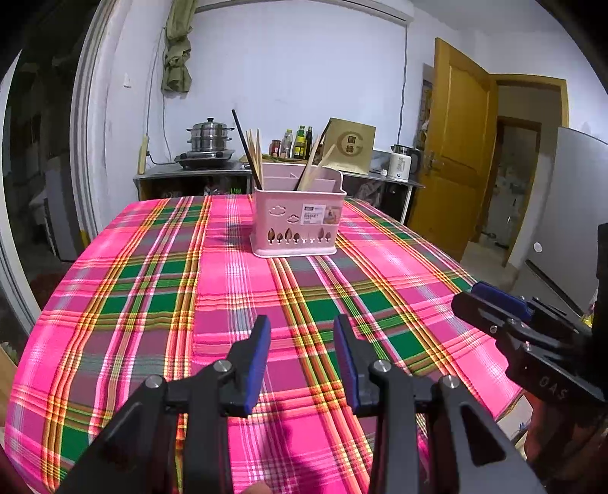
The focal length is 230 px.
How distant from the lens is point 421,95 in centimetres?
142.5

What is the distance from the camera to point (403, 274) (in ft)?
1.218

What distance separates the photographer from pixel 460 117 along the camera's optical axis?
1.208m

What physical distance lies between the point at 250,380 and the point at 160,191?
5.170ft

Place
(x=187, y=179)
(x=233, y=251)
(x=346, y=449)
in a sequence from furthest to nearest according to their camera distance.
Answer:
(x=187, y=179)
(x=233, y=251)
(x=346, y=449)

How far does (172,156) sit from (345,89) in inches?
55.14

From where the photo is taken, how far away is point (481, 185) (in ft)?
5.127

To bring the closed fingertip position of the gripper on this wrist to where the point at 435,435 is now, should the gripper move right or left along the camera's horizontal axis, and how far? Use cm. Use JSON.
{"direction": "right", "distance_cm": 4.4}

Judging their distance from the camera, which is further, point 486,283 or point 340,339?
point 486,283

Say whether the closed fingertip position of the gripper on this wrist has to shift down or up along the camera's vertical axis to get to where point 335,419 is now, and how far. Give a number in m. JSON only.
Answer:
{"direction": "down", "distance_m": 0.096}

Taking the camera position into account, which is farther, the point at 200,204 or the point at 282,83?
the point at 282,83

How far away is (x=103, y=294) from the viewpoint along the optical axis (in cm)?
23.8

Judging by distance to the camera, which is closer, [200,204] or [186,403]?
[186,403]

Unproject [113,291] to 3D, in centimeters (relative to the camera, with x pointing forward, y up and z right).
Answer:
(24.8, -4.3, -26.2)

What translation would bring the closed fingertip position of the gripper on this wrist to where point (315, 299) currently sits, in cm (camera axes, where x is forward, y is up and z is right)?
(16.5, -1.4, 1.9)

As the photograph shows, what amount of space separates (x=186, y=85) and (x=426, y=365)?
1929mm

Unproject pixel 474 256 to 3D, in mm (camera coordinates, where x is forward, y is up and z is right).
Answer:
(2322, 55, 2169)

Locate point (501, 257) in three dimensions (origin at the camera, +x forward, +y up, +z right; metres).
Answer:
(2.519, 0.055, 2.986)

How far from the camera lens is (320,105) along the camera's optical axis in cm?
144.6

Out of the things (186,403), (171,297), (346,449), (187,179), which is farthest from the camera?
(187,179)

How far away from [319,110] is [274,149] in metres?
0.453

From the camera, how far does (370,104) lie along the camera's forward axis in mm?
1466

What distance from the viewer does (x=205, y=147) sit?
1.213m

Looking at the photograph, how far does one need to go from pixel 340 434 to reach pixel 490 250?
12.502ft

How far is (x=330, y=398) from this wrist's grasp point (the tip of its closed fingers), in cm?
10.1

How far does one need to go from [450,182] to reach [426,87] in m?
0.897

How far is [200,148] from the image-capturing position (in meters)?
1.210
